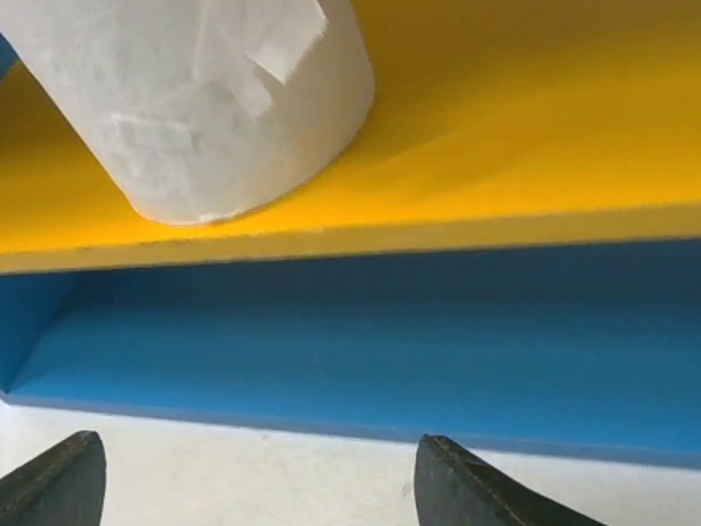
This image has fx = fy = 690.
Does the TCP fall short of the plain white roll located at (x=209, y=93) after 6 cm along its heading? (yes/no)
yes
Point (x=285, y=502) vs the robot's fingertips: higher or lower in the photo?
lower
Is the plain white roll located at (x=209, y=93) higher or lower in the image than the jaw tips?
higher
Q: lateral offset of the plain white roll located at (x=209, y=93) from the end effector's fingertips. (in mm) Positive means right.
-16
